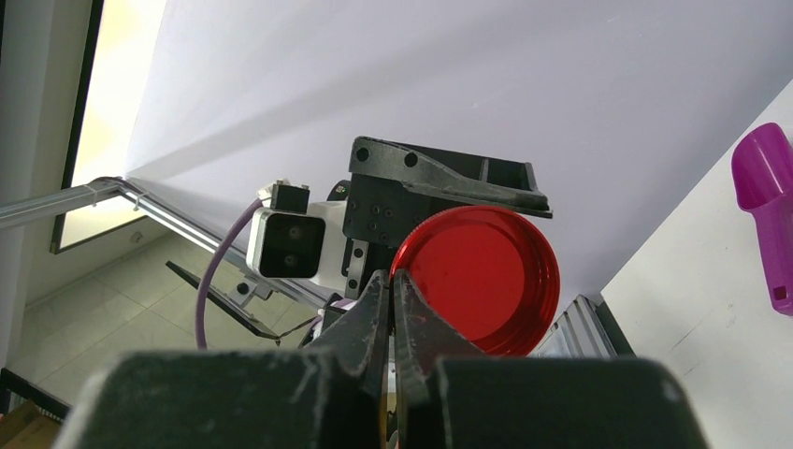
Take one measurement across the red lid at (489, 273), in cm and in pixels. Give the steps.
Actual size ≈ 6.4 cm
Endpoints: (426, 220), (550, 324)
Size in pixels = √((550 − 426)² + (324 − 220)²) = 162 px
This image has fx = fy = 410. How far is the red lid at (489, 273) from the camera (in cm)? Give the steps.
Distance = focal length × actual size / size in pixels = 410 × 6.4 / 162 = 16.2 cm
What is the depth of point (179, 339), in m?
2.883
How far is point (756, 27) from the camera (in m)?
0.568
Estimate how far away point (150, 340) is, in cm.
281.3
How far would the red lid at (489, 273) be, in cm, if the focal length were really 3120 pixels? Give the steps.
Distance = focal length × actual size / size in pixels = 3120 × 6.4 / 162 = 123.3 cm
